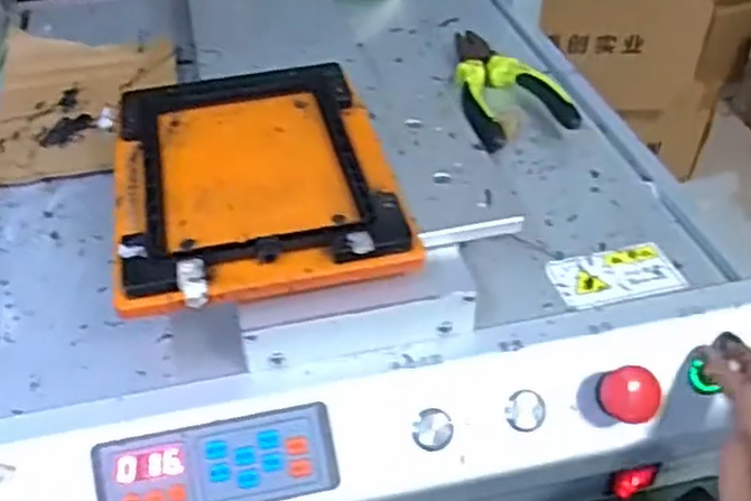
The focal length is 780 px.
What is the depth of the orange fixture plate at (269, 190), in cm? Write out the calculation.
Opposite edges: (113, 288), (423, 245)
Actual span across the view: about 17.9 cm
Span in the image = sqrt((423 - 113)^2 + (288 - 245)^2) = 313 px
Depth = focal length * actual span / span in the image = 780 * 17.9 / 313 = 44.6 cm
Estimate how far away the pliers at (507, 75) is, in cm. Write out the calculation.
Opposite edges: (465, 30), (498, 150)
Actual span across the view: about 9.3 cm
Span in the image = sqrt((498 - 465)^2 + (150 - 30)^2) = 124 px
Depth = focal length * actual span / span in the image = 780 * 9.3 / 124 = 58.5 cm
